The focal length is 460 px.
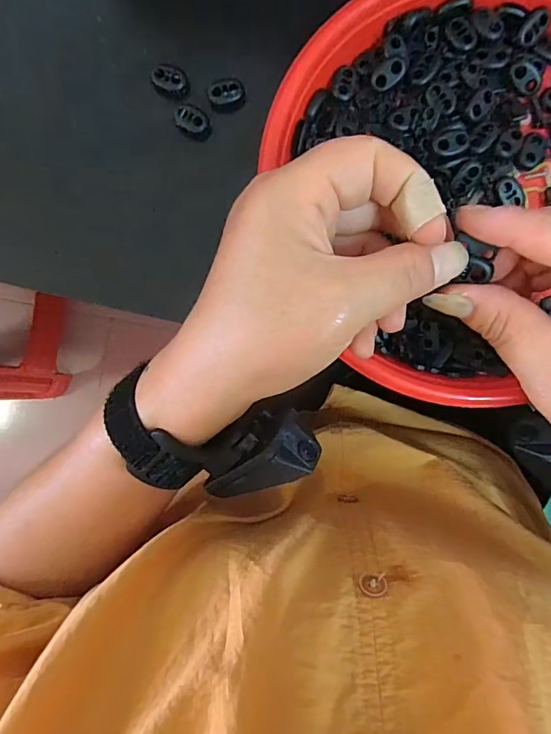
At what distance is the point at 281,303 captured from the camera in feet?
0.539

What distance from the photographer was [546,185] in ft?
0.908

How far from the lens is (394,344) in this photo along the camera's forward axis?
26.9cm

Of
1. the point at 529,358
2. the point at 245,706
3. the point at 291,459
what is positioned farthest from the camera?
the point at 291,459

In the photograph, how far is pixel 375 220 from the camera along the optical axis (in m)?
0.199

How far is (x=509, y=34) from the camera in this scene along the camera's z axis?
10.44 inches

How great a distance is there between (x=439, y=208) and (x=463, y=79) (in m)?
0.155

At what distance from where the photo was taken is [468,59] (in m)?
0.269

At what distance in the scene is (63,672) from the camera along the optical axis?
6.97 inches

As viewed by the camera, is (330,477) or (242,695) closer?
(242,695)

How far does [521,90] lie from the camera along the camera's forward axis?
0.270m

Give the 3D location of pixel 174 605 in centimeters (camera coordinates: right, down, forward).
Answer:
(-4.7, 11.1, 21.1)

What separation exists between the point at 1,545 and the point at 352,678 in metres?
0.192

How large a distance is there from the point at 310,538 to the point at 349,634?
50 millimetres

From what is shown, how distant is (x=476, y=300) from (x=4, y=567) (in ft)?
0.897

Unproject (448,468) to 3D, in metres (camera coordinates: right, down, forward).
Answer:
(0.114, 0.068, 0.301)

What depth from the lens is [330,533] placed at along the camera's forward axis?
0.244 m

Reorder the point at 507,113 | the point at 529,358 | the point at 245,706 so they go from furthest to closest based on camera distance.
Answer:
the point at 507,113
the point at 529,358
the point at 245,706

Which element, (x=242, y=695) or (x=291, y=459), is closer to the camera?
(x=242, y=695)

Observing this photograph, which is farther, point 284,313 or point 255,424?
point 255,424

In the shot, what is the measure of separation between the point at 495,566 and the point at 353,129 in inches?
9.91

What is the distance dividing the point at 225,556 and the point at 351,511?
0.081 metres

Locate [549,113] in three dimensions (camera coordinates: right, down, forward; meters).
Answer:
(0.163, -0.151, 0.273)
